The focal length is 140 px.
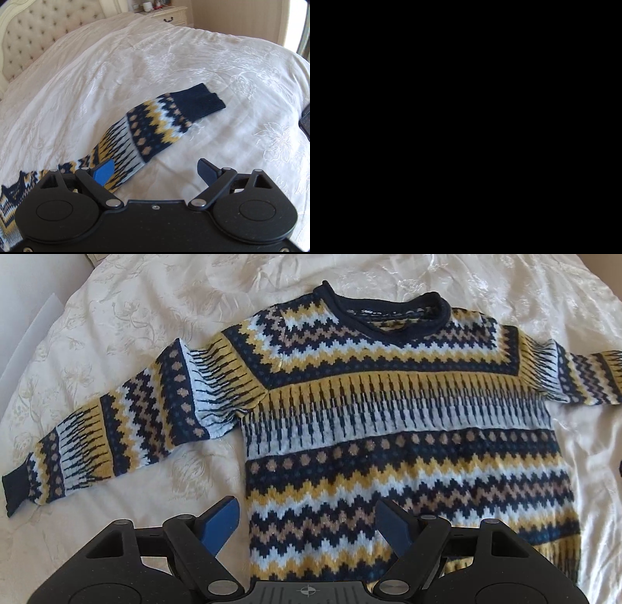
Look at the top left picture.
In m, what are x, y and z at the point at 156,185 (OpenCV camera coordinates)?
(-0.001, 0.066, 0.160)

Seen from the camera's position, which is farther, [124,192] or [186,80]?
[186,80]

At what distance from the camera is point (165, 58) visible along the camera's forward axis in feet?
1.312

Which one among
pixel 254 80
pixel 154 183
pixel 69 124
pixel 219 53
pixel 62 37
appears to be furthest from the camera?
pixel 62 37

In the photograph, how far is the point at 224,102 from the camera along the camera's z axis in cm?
19.2

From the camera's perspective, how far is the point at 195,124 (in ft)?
0.607

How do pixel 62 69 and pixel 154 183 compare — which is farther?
pixel 62 69

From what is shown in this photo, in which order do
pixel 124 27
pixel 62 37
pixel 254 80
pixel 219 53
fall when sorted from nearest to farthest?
pixel 254 80 < pixel 219 53 < pixel 124 27 < pixel 62 37

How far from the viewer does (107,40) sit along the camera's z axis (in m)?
0.663

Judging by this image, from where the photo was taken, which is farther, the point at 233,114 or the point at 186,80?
the point at 186,80

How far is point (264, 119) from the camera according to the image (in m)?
0.156

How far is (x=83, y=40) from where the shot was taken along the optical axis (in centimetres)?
79.6

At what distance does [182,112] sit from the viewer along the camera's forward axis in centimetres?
19.8

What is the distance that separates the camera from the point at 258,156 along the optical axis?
0.134m

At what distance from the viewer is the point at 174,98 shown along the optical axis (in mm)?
216

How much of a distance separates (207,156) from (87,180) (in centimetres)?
12.7

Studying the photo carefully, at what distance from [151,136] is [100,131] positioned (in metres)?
0.184

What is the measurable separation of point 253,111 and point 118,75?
15.35 inches

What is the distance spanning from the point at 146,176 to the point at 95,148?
0.455ft

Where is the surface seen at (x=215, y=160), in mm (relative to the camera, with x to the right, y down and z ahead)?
(65, 36, 148)

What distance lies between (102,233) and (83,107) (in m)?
0.403

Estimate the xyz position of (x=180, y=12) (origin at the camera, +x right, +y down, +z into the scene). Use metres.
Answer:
(0.237, -1.150, 1.084)

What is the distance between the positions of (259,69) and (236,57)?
66mm
